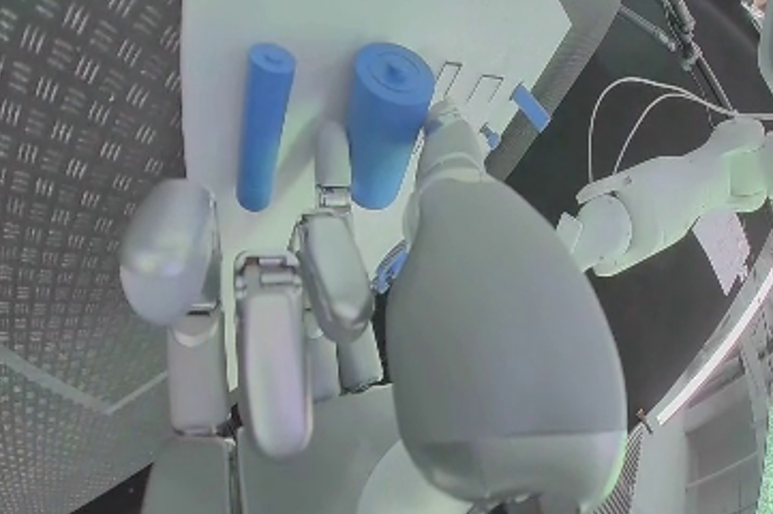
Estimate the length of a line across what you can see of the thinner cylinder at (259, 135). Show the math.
Physical span ≈ 4.9 cm
Opposite edges: (247, 208), (274, 45)
Span in pixels = sqrt((274 - 247)^2 + (208 - 45)^2) = 165 px
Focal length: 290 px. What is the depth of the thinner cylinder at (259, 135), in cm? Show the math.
Depth = focal length * physical span / span in pixels = 290 * 4.9 / 165 = 8.6 cm
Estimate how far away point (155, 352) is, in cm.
14.5
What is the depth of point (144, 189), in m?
0.084
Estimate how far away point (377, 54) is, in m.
0.109
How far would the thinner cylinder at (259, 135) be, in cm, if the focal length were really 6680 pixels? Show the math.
Depth = focal length * physical span / span in pixels = 6680 * 4.9 / 165 = 198.4 cm
